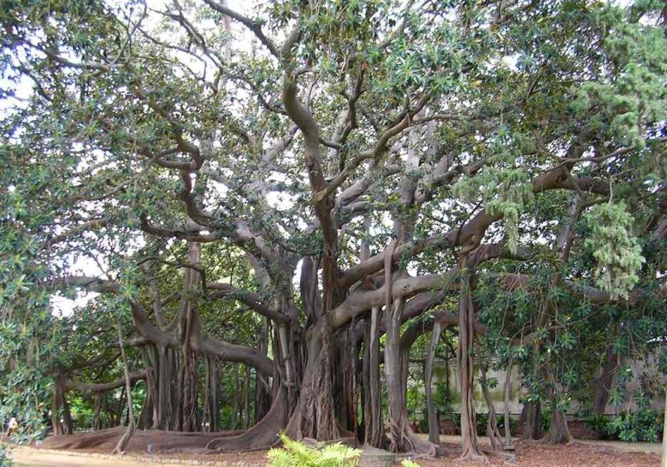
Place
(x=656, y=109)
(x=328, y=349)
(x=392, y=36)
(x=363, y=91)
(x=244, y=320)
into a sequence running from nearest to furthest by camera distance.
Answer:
1. (x=656, y=109)
2. (x=392, y=36)
3. (x=363, y=91)
4. (x=328, y=349)
5. (x=244, y=320)

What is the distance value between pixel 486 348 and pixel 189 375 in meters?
4.76

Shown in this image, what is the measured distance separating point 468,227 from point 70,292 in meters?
4.59

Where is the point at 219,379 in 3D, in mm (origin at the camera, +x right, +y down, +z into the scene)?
(-2390, 3053, 14008)

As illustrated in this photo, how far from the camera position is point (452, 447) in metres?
10.2

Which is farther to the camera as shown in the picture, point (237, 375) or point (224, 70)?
point (237, 375)

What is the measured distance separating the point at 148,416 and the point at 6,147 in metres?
6.74

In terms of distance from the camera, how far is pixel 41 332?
203 inches

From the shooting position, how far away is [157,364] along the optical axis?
1104cm

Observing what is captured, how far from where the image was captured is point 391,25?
240 inches

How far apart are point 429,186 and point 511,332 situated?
2.02 m

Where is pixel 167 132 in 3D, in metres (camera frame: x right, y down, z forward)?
(-1.83, -1.12, 7.38)

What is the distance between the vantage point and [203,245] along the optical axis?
37.4 feet

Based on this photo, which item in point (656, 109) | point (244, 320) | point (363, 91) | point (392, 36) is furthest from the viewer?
point (244, 320)

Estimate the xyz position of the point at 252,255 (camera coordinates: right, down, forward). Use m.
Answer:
(-1.23, 0.33, 10.17)

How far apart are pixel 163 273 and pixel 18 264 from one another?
650 centimetres

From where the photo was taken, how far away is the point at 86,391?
1277cm

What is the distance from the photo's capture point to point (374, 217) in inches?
393

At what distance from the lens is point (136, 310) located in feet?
33.7

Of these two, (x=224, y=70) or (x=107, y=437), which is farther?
(x=107, y=437)

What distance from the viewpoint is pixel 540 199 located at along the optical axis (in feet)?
27.0

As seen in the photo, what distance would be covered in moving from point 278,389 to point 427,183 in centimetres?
415

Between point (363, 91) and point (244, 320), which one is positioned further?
point (244, 320)
